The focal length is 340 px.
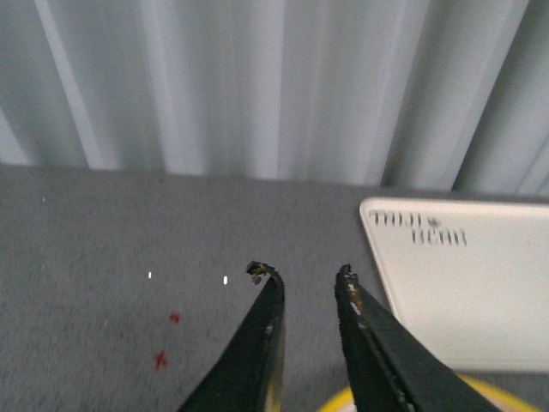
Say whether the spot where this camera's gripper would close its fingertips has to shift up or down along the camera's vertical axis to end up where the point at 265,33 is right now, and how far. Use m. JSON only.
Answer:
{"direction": "up", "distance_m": 0.258}

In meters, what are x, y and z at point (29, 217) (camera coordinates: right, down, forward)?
(-0.345, 0.009, 0.478)

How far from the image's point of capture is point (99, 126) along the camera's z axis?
1.811ft

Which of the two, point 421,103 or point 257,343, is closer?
point 257,343

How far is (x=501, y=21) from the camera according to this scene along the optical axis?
0.412 meters

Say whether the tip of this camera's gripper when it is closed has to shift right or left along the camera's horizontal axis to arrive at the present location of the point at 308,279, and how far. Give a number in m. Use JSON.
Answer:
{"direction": "right", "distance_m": 0.032}

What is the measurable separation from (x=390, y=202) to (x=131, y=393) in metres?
0.441

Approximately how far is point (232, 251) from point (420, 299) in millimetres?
232

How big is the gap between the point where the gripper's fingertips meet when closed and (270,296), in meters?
0.021

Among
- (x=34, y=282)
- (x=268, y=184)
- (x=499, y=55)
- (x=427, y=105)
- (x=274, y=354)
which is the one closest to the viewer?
(x=274, y=354)

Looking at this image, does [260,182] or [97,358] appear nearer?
[97,358]

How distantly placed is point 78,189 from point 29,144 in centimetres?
13.3

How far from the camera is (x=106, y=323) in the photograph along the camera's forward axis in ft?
1.112

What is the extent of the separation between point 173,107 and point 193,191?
0.442ft

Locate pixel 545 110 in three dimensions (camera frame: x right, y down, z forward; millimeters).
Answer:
(383, -143, 480)

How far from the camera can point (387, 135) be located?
53.2 centimetres

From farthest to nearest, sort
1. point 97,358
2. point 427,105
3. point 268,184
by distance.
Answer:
point 268,184, point 427,105, point 97,358

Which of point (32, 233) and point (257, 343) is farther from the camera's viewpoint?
point (32, 233)

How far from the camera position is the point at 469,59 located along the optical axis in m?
0.445

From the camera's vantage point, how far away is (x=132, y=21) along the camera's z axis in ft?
1.511

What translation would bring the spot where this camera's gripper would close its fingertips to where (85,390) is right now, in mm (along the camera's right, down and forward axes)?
(-166, 128, 181)

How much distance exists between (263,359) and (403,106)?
528mm

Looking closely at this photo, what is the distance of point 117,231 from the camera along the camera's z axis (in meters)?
0.464

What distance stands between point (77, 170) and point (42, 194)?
86 mm

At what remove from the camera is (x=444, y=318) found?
36.9cm

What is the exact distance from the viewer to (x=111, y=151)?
1.907 ft

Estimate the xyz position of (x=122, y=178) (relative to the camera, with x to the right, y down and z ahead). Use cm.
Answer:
(-26.1, -5.5, 58.6)
